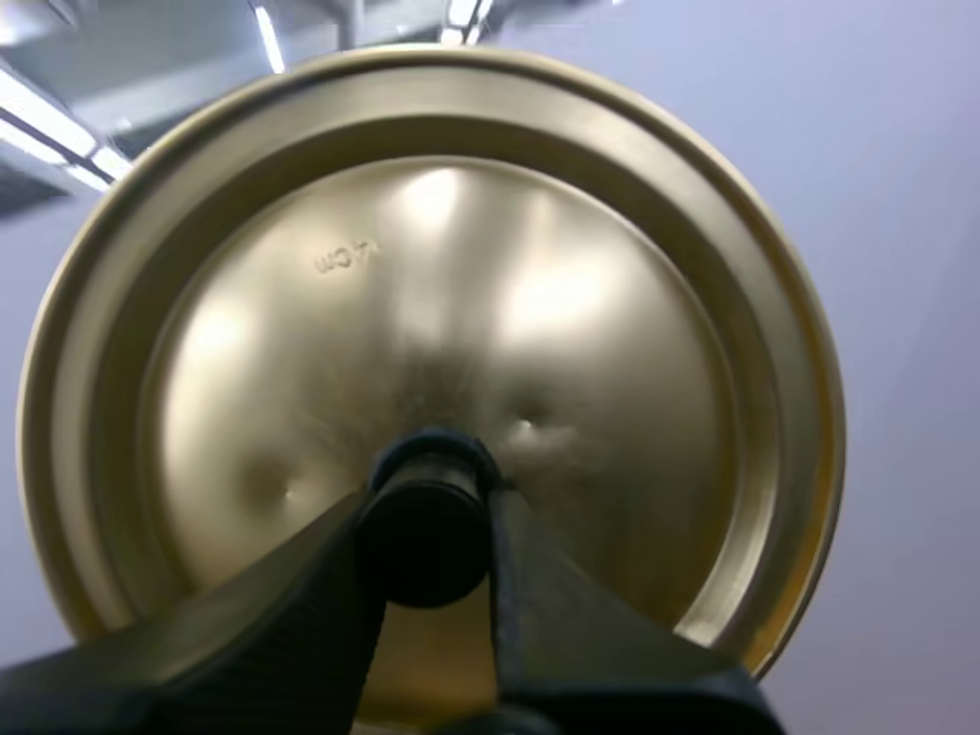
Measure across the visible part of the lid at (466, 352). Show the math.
Actual span ≈ 19.5 cm
Edge pixels: (35, 330), (836, 372)
Apparent span = √((836 - 35)² + (372 - 330)²) = 802 px
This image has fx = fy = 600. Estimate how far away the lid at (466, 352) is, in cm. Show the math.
Distance from the camera = focal length × actual span / apparent span = 600 × 19.5 / 802 = 14.6 cm
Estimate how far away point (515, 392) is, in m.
0.153
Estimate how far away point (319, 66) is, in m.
0.142
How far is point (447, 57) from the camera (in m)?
0.142
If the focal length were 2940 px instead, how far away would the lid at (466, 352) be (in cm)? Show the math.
Distance from the camera = focal length × actual span / apparent span = 2940 × 19.5 / 802 = 71.5 cm
